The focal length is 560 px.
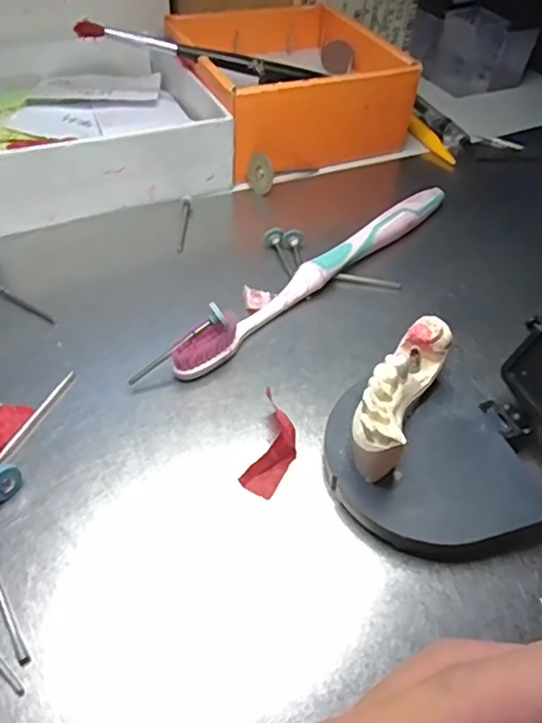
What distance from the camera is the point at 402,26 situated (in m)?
0.433

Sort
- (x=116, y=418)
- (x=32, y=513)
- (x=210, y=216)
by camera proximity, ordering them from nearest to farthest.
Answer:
(x=32, y=513) < (x=116, y=418) < (x=210, y=216)

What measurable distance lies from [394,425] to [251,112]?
199mm

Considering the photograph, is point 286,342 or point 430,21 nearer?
point 286,342

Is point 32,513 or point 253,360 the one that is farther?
point 253,360

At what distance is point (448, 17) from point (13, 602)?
44.7cm

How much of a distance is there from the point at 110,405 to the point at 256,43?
0.289m

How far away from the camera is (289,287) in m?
0.245

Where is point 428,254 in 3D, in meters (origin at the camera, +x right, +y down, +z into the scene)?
(0.079, -0.054, 0.280)

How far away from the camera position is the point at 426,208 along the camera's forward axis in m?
0.289

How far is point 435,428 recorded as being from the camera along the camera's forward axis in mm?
194

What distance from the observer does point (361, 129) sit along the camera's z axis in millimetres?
331

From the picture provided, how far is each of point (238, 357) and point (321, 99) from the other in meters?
0.166

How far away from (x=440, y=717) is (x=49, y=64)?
1.290 ft

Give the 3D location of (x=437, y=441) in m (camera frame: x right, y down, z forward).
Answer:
(0.057, 0.027, 0.191)

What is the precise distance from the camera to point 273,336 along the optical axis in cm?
23.5

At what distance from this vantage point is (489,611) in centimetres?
16.4

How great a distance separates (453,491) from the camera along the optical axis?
179 millimetres

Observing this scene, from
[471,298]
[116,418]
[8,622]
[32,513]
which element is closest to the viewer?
[8,622]

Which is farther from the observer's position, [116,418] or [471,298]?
[471,298]

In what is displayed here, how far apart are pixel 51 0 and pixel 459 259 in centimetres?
28.8

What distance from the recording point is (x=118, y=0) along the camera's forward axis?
35.0 centimetres

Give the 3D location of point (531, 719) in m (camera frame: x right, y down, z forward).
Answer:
(0.045, 0.062, 0.096)
